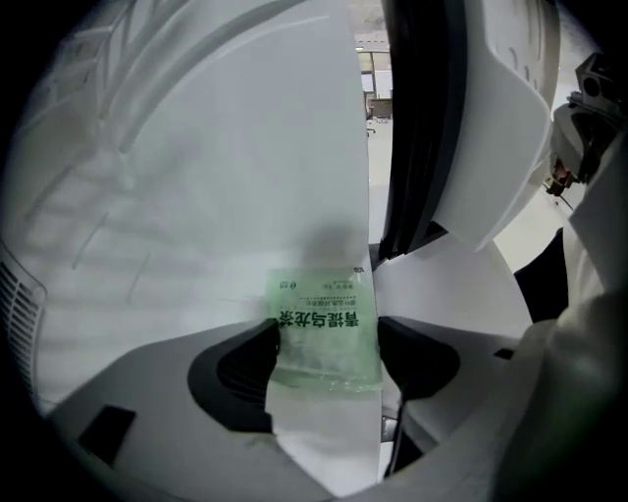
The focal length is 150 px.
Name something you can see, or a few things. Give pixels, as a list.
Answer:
- green label (324, 339)

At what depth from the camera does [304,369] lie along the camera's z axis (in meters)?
0.074

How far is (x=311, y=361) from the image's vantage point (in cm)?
7.6

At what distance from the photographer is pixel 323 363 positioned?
2.95 inches

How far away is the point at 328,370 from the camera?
0.238 feet
